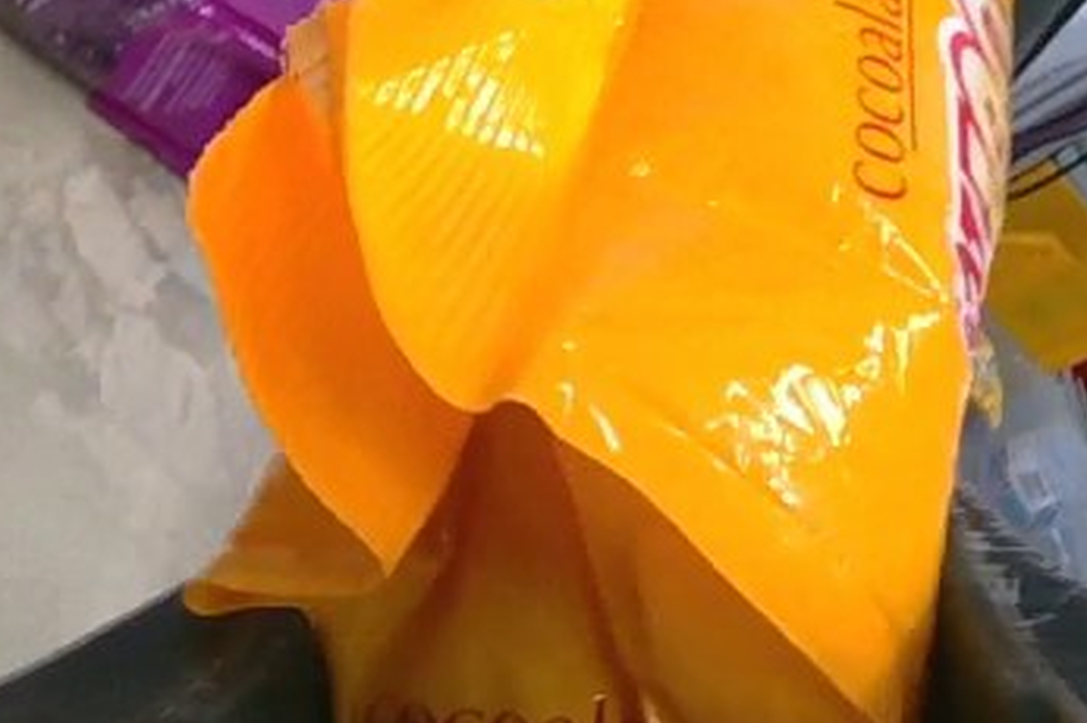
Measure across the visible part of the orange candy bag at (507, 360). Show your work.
True span: about 5.5 cm
Opposite edges: (225, 314), (957, 435)
Span in pixels = sqrt((957 - 225)^2 + (435 - 314)^2) = 742 px
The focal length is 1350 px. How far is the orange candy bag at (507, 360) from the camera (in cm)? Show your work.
Depth = focal length * true span / span in pixels = 1350 * 5.5 / 742 = 10.0 cm
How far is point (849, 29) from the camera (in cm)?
12.0
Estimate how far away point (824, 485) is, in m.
0.094
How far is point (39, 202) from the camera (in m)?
0.367
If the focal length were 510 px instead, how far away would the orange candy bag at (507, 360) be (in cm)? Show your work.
Depth = focal length * true span / span in pixels = 510 * 5.5 / 742 = 3.8 cm
